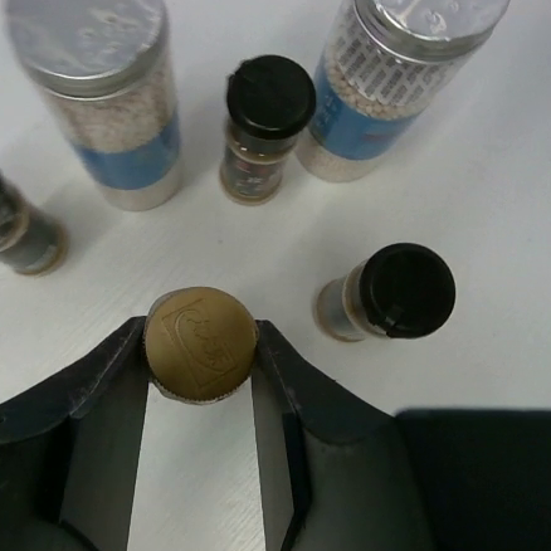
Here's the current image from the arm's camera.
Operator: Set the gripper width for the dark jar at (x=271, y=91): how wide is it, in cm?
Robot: 3.4
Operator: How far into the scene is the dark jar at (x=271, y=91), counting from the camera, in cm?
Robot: 21.4
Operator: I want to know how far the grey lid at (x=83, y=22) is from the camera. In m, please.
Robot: 0.167
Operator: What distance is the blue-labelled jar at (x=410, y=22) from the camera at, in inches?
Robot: 6.9
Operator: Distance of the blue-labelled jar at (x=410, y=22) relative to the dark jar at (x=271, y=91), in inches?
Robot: 2.4
